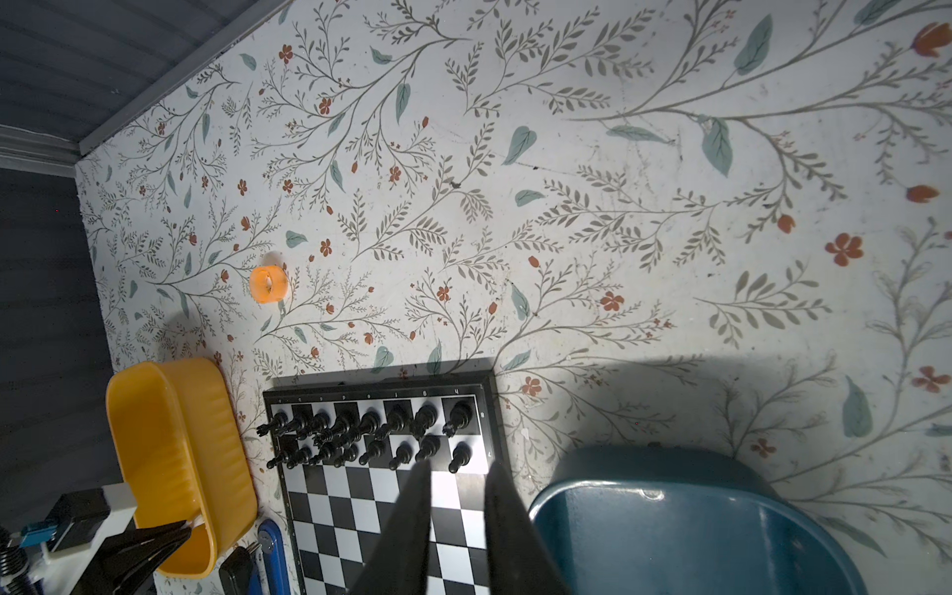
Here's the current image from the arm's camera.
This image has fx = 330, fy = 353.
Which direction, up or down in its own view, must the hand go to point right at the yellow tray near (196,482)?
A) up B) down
B)
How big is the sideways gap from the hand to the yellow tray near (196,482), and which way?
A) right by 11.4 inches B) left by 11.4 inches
B)
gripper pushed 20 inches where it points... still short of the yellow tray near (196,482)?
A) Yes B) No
B)
